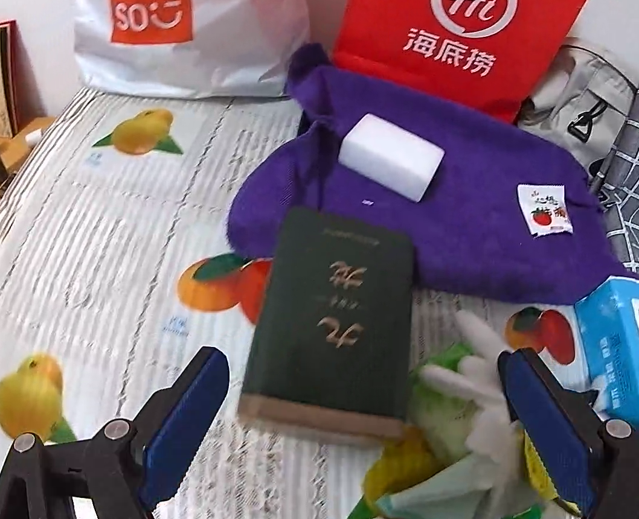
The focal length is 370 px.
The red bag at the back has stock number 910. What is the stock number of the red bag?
The red bag's stock number is 910.

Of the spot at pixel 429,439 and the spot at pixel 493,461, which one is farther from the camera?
The spot at pixel 429,439

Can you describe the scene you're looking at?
A table covered with a fruit-patterned cloth holds a dark green book, with a purple cloth behind it carrying a white block and a small packet. White and red bags stand at the back, and a blue item sits at the right edge. Crumpled plastic or wrappers lie near the right-hand gripper finger.

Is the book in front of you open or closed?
Closed

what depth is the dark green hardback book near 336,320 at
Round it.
7 inches

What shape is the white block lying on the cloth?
A rectangular block

